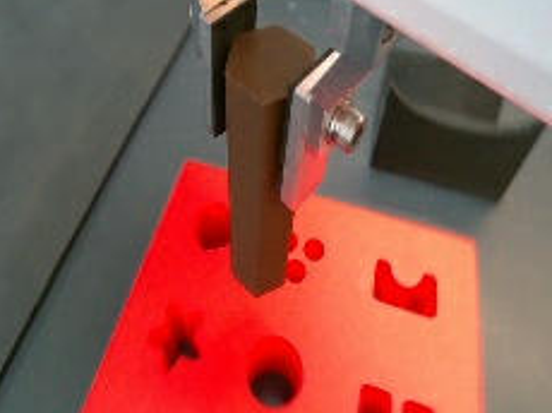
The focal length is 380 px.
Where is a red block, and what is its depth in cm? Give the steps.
Location: (337, 394)
Edge pixels: (111, 345), (481, 345)
Size in the image = 481 - 111 = 370 px
True size ≈ 23.9 cm
Depth = focal length · true size / size in the image = 380 · 23.9 / 370 = 24.5 cm
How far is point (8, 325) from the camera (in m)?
0.30
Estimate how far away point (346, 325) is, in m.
0.25
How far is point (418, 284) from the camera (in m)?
0.26
